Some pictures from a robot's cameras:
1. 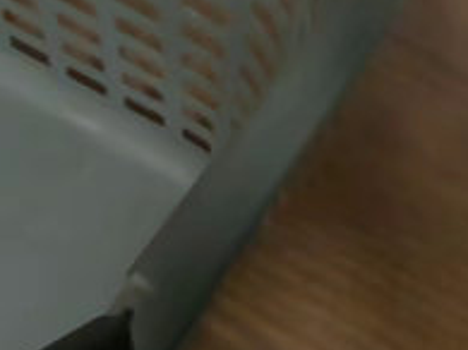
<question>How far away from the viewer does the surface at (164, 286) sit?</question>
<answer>It's about 17.3 cm away.</answer>
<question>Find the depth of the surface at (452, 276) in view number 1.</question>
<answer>Somewhere near 45.9 cm.</answer>
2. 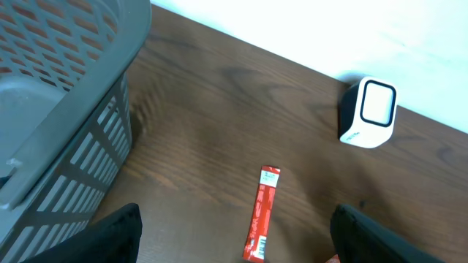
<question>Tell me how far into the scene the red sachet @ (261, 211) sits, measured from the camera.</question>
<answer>About 40.4 cm.</answer>
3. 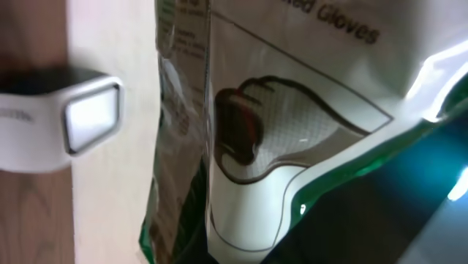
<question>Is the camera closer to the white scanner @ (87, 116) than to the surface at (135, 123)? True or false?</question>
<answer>True.</answer>
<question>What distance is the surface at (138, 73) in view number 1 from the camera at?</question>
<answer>Approximately 41.3 cm.</answer>
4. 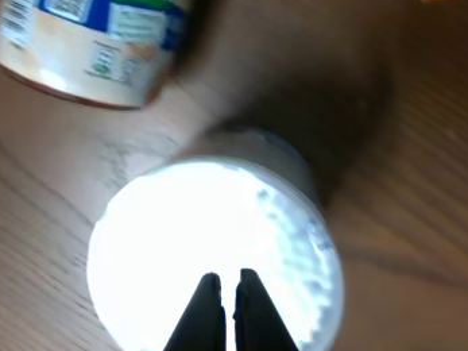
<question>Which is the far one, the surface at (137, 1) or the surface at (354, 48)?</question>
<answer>The farther one is the surface at (354, 48).</answer>
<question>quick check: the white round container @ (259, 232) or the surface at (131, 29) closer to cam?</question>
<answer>That's the white round container @ (259, 232).</answer>
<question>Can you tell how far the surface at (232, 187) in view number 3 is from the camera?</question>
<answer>Looks like 6.2 cm.</answer>
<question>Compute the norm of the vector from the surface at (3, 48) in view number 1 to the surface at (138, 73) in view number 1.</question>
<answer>Approximately 9.4 cm.</answer>
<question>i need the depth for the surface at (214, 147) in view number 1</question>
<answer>It's roughly 42.8 cm from the lens.</answer>
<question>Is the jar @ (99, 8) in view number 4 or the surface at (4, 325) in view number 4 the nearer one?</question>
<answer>It's the jar @ (99, 8) in view number 4.</answer>
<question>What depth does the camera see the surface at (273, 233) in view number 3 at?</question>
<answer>The camera is 6.6 cm from the surface at (273, 233) in view number 3.</answer>
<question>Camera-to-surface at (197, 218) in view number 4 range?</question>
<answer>The camera is 12.0 cm from the surface at (197, 218) in view number 4.</answer>
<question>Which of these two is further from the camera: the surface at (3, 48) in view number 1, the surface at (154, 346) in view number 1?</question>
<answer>The surface at (3, 48) in view number 1 is the farther one.</answer>
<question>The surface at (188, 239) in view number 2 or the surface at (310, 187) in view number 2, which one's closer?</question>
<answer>That's the surface at (188, 239) in view number 2.</answer>
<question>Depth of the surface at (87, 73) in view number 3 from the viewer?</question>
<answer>Approximately 34.2 cm.</answer>
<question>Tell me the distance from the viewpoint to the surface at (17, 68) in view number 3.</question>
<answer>24.5 cm from the camera.</answer>
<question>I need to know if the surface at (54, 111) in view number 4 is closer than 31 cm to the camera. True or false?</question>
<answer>True.</answer>
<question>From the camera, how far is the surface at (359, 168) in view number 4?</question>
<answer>About 20.4 cm from the camera.</answer>
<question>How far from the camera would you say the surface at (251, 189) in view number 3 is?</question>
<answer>6.1 cm or so.</answer>
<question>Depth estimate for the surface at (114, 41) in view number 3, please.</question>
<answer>Roughly 32.7 cm.</answer>
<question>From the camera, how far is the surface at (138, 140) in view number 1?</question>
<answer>Its depth is about 45.5 cm.</answer>
